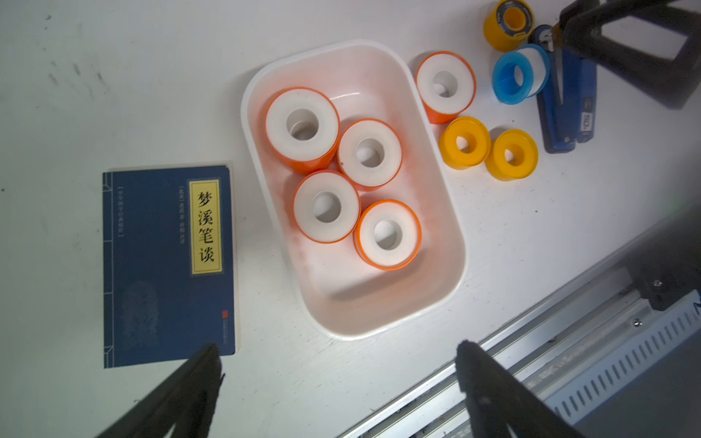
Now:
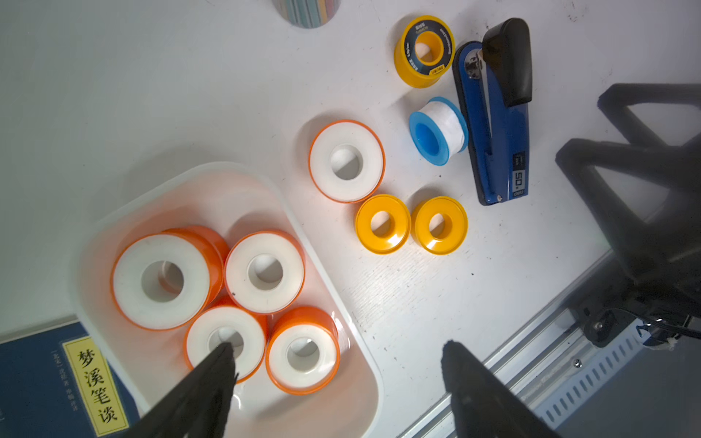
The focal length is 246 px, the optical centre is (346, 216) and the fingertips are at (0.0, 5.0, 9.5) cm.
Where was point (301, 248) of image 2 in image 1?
[402, 140]
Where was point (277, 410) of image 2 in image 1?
[350, 295]
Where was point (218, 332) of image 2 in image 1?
[320, 200]
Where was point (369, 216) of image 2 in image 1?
[454, 135]
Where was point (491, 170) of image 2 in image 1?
[558, 118]
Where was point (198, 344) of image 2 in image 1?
[303, 203]
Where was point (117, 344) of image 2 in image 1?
[260, 160]
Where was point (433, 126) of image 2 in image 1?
[522, 61]
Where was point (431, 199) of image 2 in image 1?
[509, 130]
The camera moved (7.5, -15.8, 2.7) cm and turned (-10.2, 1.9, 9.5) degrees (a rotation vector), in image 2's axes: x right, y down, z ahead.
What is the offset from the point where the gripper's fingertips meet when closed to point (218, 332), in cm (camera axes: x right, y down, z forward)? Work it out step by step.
Match in image 1: (320, 200)
Lens distortion: small
Without the rotation = (320, 200) rotated by (10.2, -1.9, -9.5) degrees = (305, 160)
Shift in y = 160 - 332 = -172 px
Pixels from centre = 160 - 216 = -56 px
Depth = (focal length × move down - pixels from centre × move ahead) / shift = (246 × (-15.8) - (-56) × 2.7) / (-172) = (-3886.8 - (-151.2)) / (-172) = -3735.6 / (-172) = 21.7 cm
Right of the camera ≈ -11.3 cm
Down from the camera ≈ 9.6 cm
From the fingertips = (right, down, depth) - fingertips = (-11.3, 9.6, 21.7) - (0.0, 5.0, 9.5) = (-11.3, 4.6, 12.2) cm
Between the fingers? no
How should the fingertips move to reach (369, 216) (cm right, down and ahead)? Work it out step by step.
Match in image 1: (454, 135)
Lens distortion: small
Without the rotation = (454, 135) rotated by (10.2, -1.9, -9.5) degrees = (434, 67)
Shift in y = 67 - 216 = -149 px
Pixels from centre = 67 - 216 = -149 px
Depth = (focal length × move down - pixels from centre × move ahead) / shift = (246 × (-15.8) - (-149) × 2.7) / (-149) = (-3886.8 - (-402.3)) / (-149) = -3484.5 / (-149) = 23.4 cm
Right of the camera = (x - centre x) × depth / focal length = (369 - 346) × 23.4 / 246 = 2.2 cm
Down from the camera = (y - centre y) × depth / focal length = (216 - 216) × 23.4 / 246 = 0.0 cm
From the fingertips = (right, down, depth) - fingertips = (2.2, 0.0, 23.4) - (0.0, 5.0, 9.5) = (2.2, -5.0, 13.9) cm
Between the fingers? no
